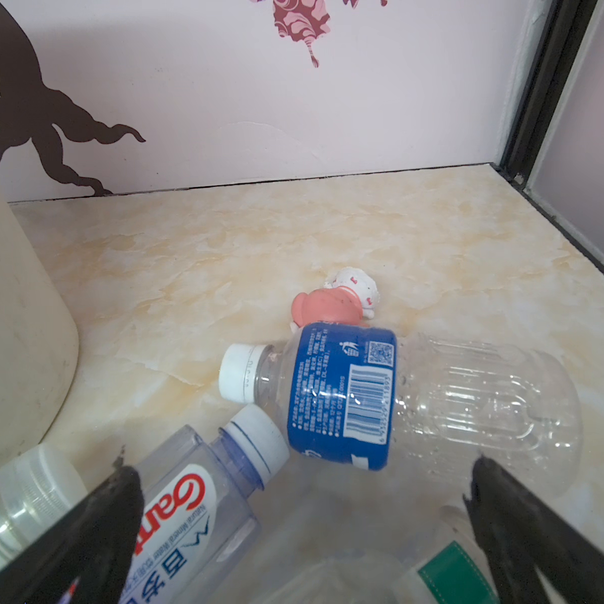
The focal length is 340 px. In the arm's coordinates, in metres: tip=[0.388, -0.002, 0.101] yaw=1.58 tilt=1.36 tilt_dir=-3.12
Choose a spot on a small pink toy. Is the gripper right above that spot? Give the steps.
Small pink toy: at (331, 302)
Going straight down, the gripper lands at: (321, 580)
Offset right in the picture ≈ 0.012 m
Offset up in the picture ≈ 0.131 m
Picture right, in the arm's axes = (cos(yaw), sin(yaw)) = (cos(1.58), sin(1.58)) = (-0.009, 1.000)
Picture up, in the arm's axes = (-sin(yaw), cos(yaw)) = (-1.000, -0.009)
Move = offset right · picture right + offset up · picture up = 0.012 · (-0.009, 1.000) + 0.131 · (-1.000, -0.009) = (-0.131, 0.011) m
Goal = tip + move = (0.388, -0.002) + (-0.131, 0.011) = (0.257, 0.009) m
Distance to move = √((-0.131)² + 0.011²) = 0.131 m
Lined up (within 0.02 m)? 0.131 ≥ 0.02, so no
